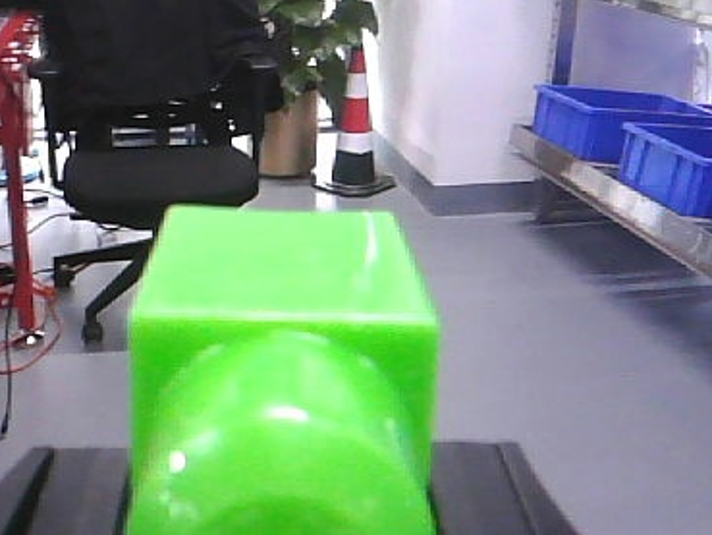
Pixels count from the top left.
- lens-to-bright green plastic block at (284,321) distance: 0.10 metres.
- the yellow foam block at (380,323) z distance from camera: Yellow foam block not found.
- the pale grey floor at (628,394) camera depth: 2.31 metres.
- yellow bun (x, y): Not visible.
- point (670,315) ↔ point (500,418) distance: 0.76 metres.
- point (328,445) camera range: 0.08 metres.
